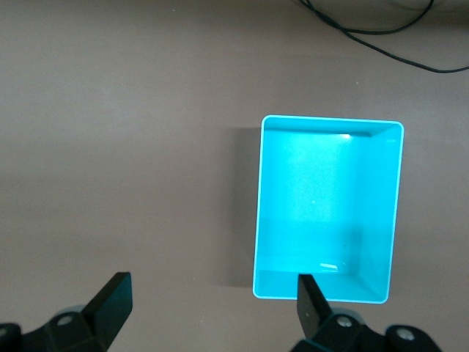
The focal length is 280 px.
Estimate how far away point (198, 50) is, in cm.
56.7
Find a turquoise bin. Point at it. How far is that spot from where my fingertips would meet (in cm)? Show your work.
Where the fingertips would meet: pixel (217, 280), depth ~ 16.4 cm
Turquoise bin: pixel (330, 171), depth ~ 58.1 cm
Forward = object depth - fingertip depth = 58.1 - 16.4 = 41.7 cm
Right of the fingertips ~ 20.3 cm
Down from the fingertips ~ -7.0 cm
Total distance = sqrt(forward**2 + right**2 + down**2) = sqrt(41.7**2 + 20.3**2 + (-7.0)**2) = 46.9 cm
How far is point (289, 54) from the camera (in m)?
0.565
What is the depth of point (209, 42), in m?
0.565
